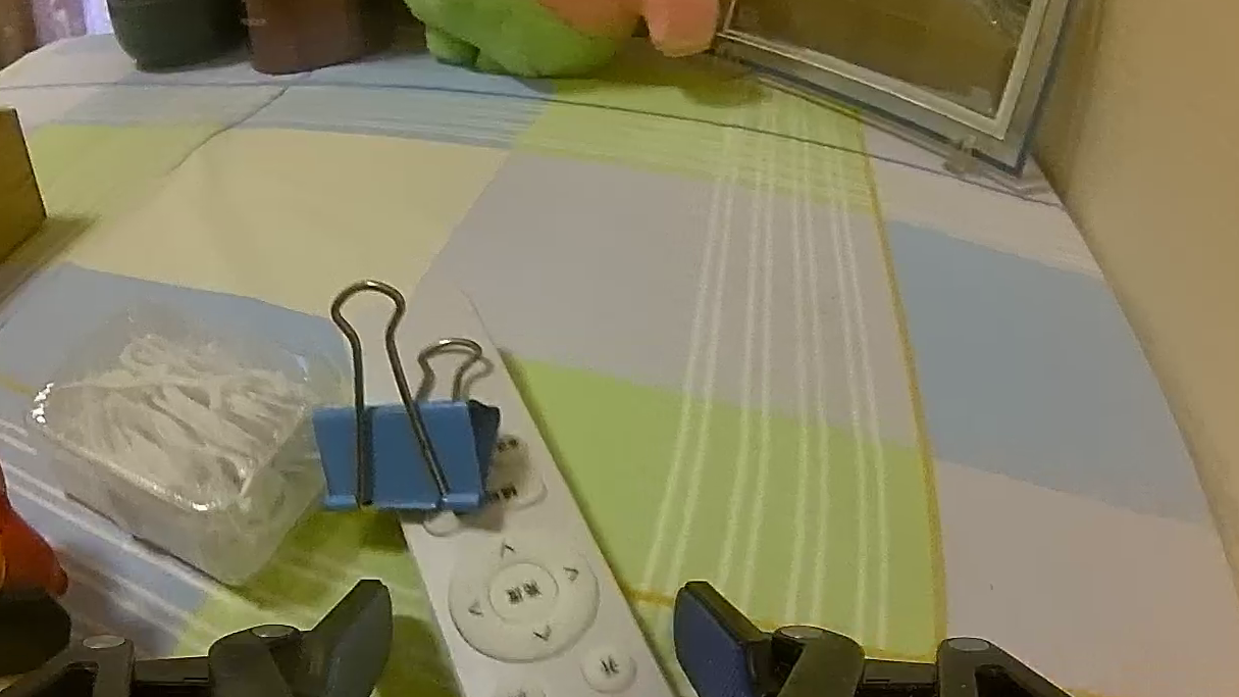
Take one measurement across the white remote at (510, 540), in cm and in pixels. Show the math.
Real size ≈ 3.8 cm
Edge pixels: (425, 583), (579, 506)
Size in pixels = √((579 - 425)² + (583 - 506)²) = 172 px
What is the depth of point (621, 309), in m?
0.252
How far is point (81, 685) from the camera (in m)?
0.076
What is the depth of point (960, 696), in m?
0.072
